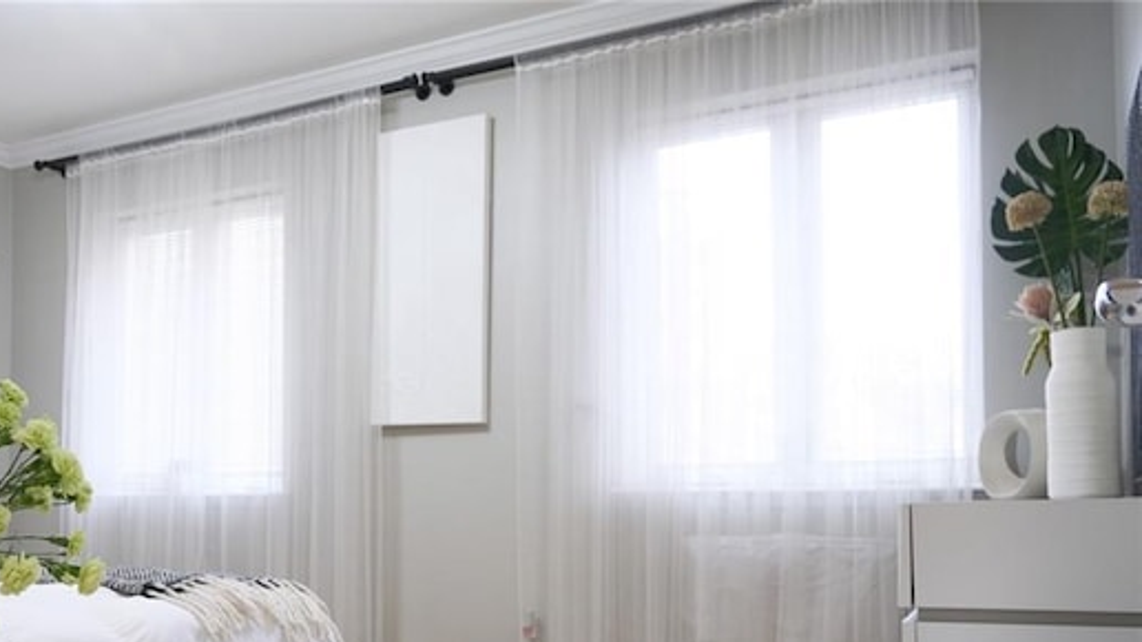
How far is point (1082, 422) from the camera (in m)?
2.170
